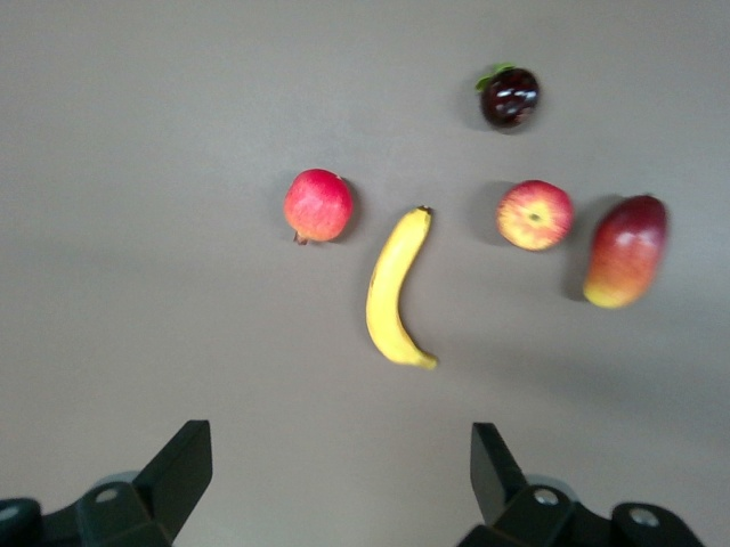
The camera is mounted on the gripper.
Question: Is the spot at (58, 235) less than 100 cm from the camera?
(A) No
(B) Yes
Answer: (B)

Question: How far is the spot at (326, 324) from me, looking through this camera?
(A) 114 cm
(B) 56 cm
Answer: (B)

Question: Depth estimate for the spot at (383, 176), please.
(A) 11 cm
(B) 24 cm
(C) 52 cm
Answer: (C)

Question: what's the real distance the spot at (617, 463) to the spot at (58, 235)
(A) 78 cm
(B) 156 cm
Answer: (A)

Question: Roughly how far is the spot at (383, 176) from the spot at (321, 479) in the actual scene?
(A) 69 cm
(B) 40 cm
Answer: (B)

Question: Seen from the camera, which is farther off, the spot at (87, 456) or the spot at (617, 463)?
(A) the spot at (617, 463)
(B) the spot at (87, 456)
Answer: (B)

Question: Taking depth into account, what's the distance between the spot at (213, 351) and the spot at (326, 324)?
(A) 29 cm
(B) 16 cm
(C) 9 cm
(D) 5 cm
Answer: (B)

